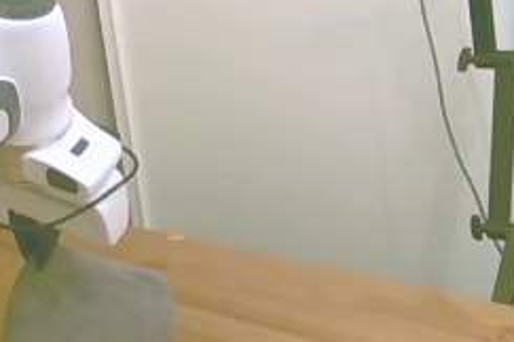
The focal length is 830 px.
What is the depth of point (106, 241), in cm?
78.4
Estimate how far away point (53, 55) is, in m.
0.677
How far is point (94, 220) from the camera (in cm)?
77.4
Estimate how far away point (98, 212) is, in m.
0.752
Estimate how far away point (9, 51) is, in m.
0.651
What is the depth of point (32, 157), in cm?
72.7
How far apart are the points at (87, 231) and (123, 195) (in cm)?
5.1
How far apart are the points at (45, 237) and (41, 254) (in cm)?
3.2
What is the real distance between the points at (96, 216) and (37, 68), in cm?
16.4
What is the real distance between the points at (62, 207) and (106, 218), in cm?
5.3
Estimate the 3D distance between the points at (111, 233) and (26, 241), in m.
0.134
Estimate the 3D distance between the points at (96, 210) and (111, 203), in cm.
1.5
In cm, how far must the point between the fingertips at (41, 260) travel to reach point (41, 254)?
3.2
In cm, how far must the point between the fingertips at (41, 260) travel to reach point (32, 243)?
3.9
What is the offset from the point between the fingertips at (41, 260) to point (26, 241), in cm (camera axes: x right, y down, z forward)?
-1.1, -2.5, -3.2
